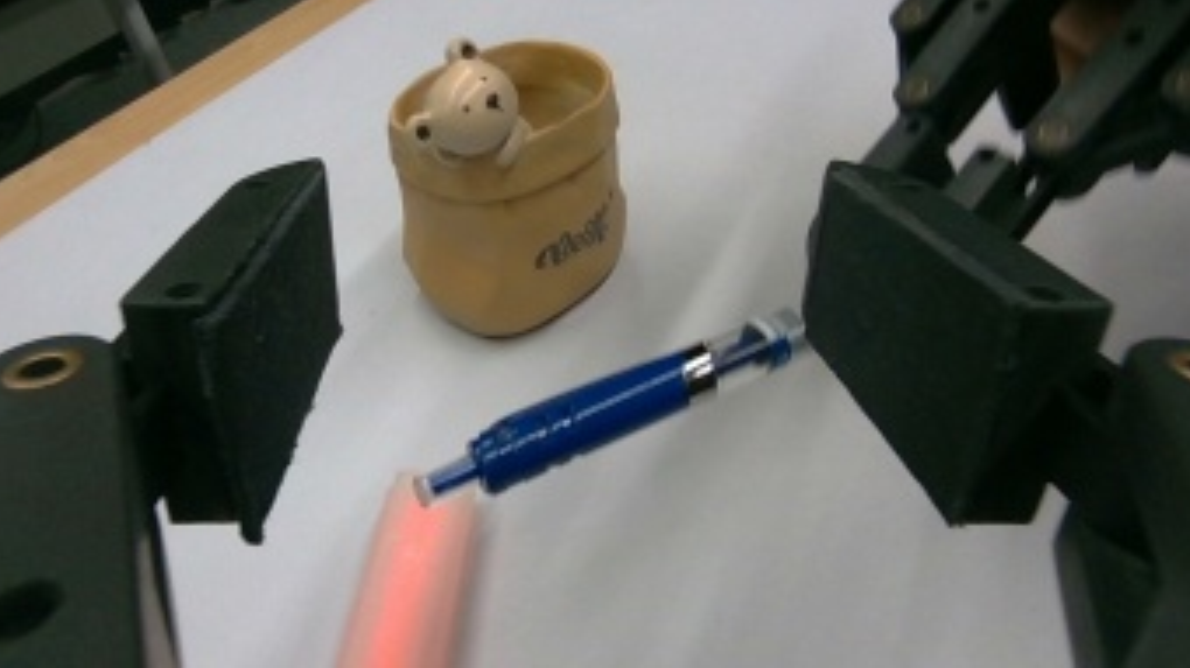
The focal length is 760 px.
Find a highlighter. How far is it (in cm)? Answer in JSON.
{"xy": [414, 578], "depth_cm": 19.7}
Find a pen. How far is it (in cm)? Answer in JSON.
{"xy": [600, 414], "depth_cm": 14.6}
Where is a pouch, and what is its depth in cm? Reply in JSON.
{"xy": [512, 187], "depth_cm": 23.7}
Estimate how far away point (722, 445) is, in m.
0.231
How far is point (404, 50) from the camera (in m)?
0.475
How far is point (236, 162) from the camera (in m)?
0.399
